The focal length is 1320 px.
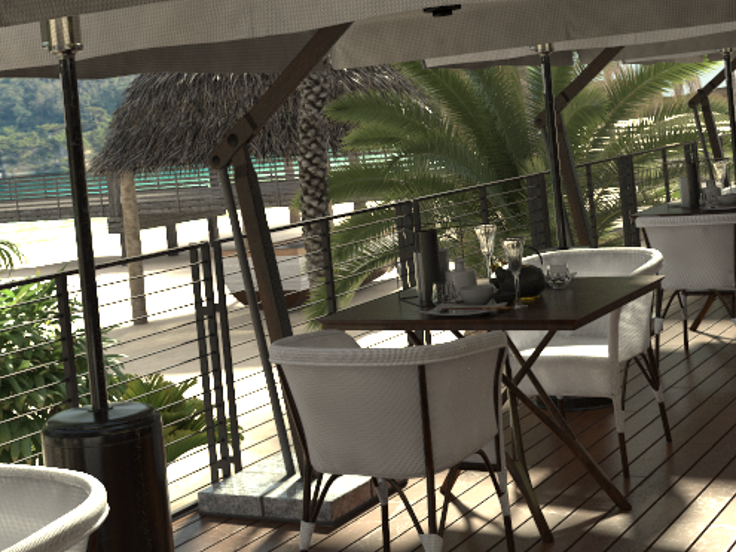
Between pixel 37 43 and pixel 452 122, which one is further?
pixel 452 122

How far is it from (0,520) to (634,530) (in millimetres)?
2436

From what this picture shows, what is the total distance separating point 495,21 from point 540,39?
0.23 meters

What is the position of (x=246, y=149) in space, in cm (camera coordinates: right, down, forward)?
(-47, -48, 503)

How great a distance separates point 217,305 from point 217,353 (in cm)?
19

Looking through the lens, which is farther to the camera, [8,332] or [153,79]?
[153,79]

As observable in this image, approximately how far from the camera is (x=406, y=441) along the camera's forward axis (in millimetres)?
3719

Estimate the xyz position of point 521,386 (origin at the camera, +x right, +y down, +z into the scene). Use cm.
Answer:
(59, 42, 519)

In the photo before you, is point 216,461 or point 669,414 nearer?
point 216,461

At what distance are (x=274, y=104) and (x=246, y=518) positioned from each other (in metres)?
1.53

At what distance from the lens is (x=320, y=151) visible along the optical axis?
14.3 m

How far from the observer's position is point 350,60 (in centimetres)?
611

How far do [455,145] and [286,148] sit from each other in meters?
9.41

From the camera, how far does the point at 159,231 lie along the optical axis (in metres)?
57.2

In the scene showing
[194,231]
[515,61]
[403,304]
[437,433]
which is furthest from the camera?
[194,231]

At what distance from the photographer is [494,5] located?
573 cm

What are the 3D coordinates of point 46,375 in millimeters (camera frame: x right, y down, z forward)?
(-2538, 786, 10417)

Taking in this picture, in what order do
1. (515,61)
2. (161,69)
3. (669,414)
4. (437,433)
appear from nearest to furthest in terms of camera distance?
(437,433), (161,69), (669,414), (515,61)

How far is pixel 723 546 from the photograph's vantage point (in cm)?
422

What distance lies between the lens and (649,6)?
5406 mm

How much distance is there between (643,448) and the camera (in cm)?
543

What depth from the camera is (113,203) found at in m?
38.5

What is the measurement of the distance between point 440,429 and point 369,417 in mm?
205
